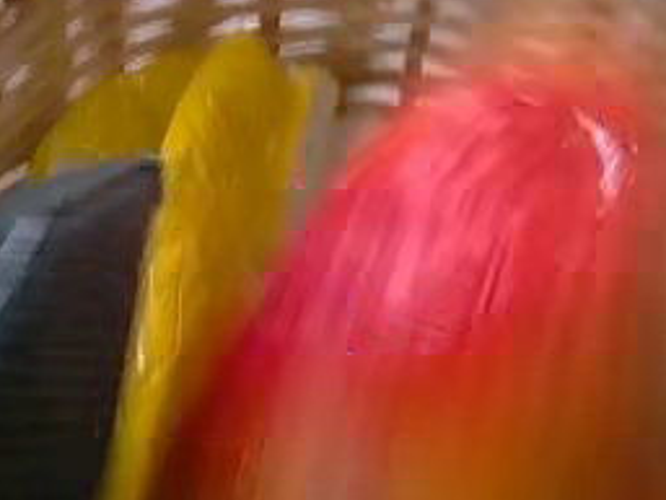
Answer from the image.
does the red-orange mango seen at [431, 431] exceed 0.2m in distance from the camera
Return a boolean.
false
Tell me the distance from the viewpoint to the surface at [568, 415]. Roughly is fine.
0.11m
the depth at the surface at [263, 180]? Roughly is fine.
0.18m
